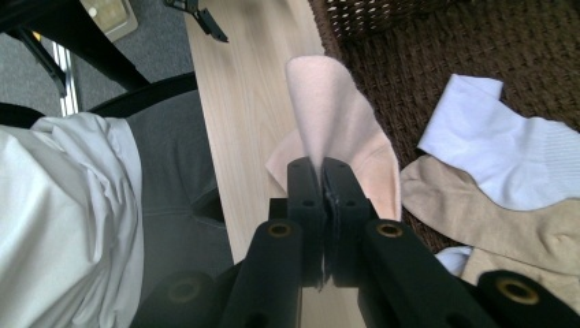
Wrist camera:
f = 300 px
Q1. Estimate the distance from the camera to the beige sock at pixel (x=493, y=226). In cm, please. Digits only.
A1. 26.0

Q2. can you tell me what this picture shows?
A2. a black gripper is holding a pale pink piece of fabric, maybe a sock, over a light wood surface beside a brown wicker basket with white and beige socks in it, while someone in a white top and dark grey pants sits to the left.

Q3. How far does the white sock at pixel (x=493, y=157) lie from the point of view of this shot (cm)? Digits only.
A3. 27.1

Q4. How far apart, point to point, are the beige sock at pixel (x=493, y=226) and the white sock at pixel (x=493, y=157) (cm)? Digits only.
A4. 6.2

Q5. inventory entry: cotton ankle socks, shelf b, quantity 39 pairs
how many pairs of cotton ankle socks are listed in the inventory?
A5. 39 pairs

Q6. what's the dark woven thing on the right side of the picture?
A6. a brown wicker basket

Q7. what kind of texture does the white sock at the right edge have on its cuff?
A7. it has a ribbed texture with fine parallel lines.

